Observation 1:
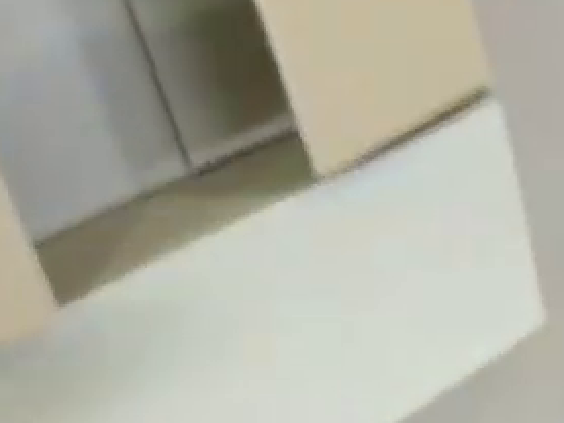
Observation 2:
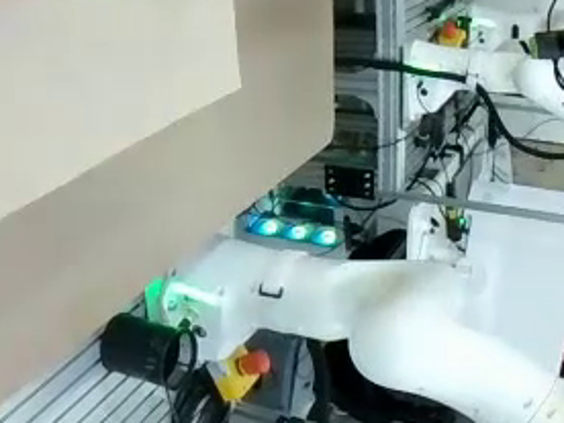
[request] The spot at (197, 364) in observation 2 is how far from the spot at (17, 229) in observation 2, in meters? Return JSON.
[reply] {"answer_m": 0.541}
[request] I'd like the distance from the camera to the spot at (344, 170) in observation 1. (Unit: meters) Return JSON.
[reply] {"answer_m": 0.313}
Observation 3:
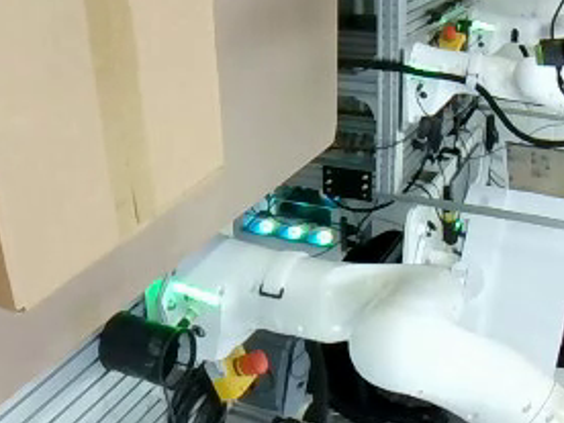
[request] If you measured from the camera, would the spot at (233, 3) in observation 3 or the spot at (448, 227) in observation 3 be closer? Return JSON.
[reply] {"answer": "spot at (233, 3) in observation 3"}
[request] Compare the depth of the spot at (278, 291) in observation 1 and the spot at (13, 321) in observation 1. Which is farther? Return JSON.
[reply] {"answer": "spot at (278, 291) in observation 1"}
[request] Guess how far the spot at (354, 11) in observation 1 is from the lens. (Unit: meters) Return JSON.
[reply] {"answer_m": 0.295}
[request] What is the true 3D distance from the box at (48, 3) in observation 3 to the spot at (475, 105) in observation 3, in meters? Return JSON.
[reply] {"answer_m": 2.326}
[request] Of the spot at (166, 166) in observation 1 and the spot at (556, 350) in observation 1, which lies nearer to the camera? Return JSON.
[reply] {"answer": "spot at (166, 166) in observation 1"}
